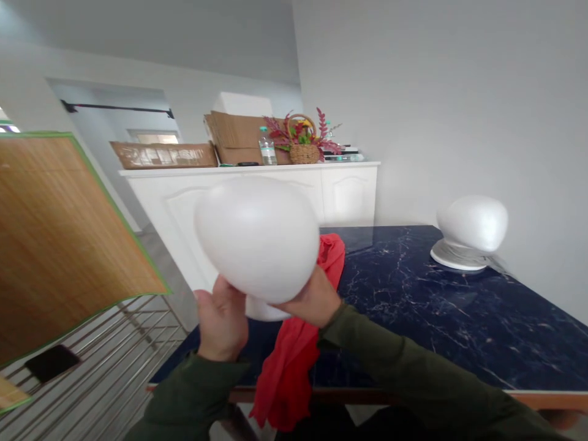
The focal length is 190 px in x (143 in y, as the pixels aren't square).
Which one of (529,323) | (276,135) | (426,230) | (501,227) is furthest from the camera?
(276,135)

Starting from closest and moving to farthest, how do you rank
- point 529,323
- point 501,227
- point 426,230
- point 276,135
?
point 529,323
point 501,227
point 426,230
point 276,135

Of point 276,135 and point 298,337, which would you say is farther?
point 276,135

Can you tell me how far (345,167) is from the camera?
3.446 feet

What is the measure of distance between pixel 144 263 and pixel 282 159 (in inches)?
34.12

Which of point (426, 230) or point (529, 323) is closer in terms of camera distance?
point (529, 323)

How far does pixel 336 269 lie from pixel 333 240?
0.694ft

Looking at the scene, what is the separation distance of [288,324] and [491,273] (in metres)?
0.611

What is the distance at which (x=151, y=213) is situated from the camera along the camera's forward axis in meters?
0.906

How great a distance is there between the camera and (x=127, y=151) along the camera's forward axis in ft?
2.734

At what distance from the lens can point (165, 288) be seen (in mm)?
1021

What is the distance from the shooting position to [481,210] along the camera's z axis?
0.421m

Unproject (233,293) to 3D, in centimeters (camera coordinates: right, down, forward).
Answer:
(-8.0, 13.3, 27.8)

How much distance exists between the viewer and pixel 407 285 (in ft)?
1.569

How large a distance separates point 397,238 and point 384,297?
0.437 meters

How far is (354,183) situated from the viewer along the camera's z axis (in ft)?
3.713

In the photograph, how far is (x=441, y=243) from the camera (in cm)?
56.1

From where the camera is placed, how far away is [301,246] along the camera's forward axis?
260 mm

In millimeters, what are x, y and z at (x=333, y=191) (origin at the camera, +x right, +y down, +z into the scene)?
(241, -226, 1126)

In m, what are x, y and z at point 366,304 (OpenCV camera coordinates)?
(0.176, 0.272, 0.434)

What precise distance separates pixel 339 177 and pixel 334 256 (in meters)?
0.653

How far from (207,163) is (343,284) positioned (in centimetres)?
82.5
